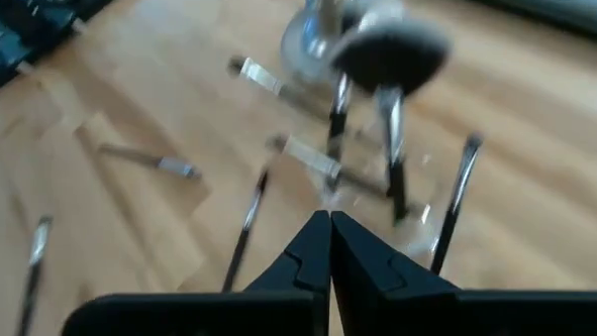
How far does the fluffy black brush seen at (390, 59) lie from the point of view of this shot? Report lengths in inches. I'd say 7.0 inches.
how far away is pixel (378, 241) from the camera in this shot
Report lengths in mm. 81 millimeters or so.
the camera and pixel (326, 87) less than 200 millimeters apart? No
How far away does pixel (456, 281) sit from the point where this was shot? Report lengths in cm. Roughly 22.3 centimeters from the viewpoint.
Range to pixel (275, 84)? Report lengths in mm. The depth is 359 millimeters.
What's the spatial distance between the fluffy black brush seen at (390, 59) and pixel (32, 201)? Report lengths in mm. My estimate is 424 millimeters.
